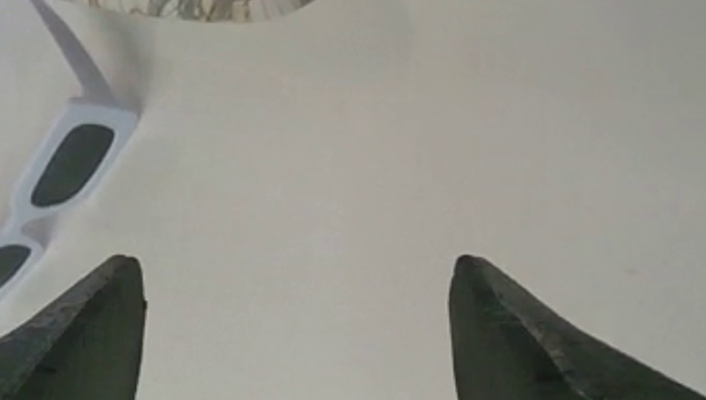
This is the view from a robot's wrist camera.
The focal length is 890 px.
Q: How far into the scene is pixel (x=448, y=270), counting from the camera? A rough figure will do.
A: 32 cm
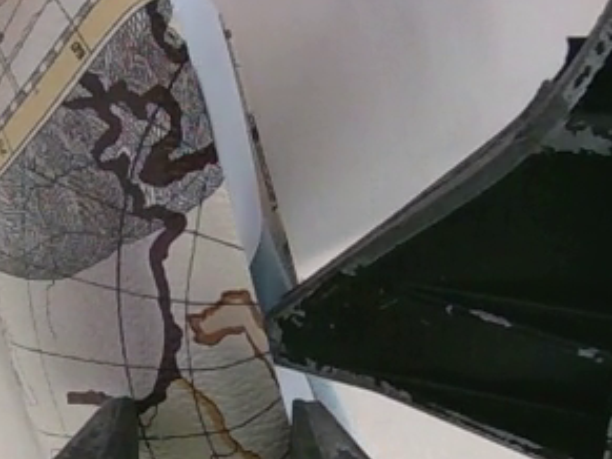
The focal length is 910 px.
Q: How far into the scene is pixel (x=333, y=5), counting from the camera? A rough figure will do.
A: 24 cm
